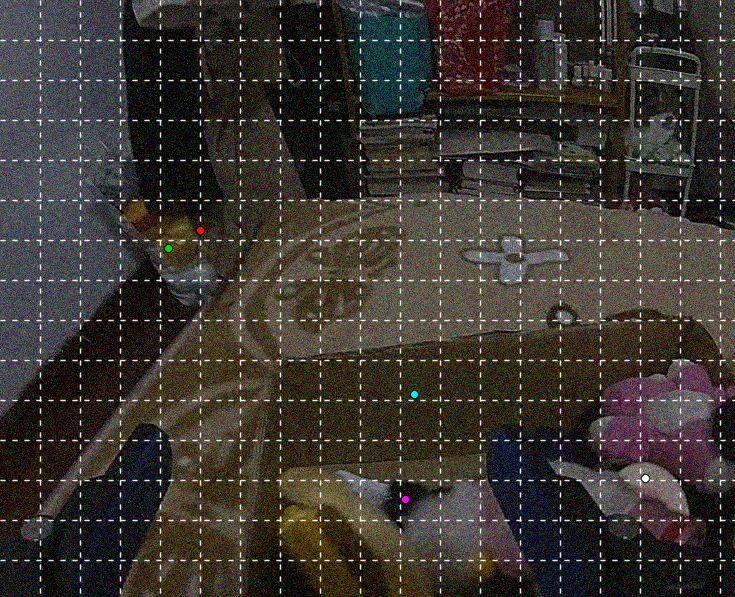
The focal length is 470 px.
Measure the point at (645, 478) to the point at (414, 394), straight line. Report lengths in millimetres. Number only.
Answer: 132
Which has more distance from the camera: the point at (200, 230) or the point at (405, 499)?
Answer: point at (200, 230)
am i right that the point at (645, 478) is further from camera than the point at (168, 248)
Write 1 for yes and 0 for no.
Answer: 0
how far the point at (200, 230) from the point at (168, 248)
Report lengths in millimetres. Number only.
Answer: 95
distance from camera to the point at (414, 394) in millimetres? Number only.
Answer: 257
